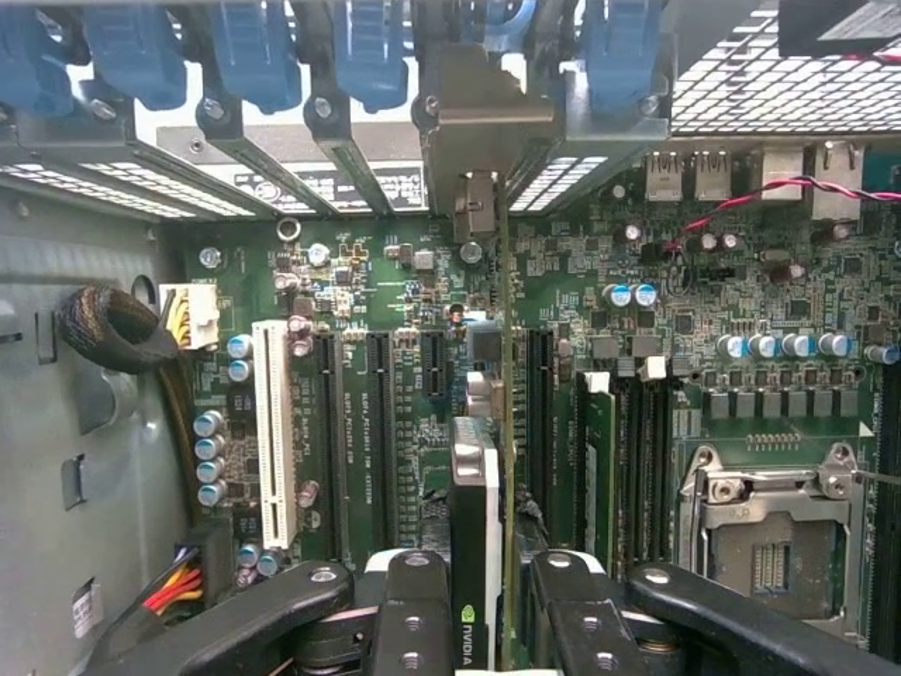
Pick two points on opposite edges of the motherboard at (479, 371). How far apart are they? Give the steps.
True size ≈ 26.4 cm
Opposite edges: (220, 339), (879, 422)
Size in pixels = √((879 − 220)² + (422 − 339)²) = 664 px
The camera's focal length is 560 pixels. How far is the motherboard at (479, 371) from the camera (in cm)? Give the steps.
Distance from the camera = focal length × true size ÷ size in pixels = 560 × 26.4 ÷ 664 = 22.3 cm
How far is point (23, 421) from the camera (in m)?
0.140
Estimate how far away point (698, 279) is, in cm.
21.1
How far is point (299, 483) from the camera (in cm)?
21.9
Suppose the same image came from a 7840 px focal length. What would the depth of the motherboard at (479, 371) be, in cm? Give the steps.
Distance from the camera = focal length × true size ÷ size in pixels = 7840 × 26.4 ÷ 664 = 311.7 cm
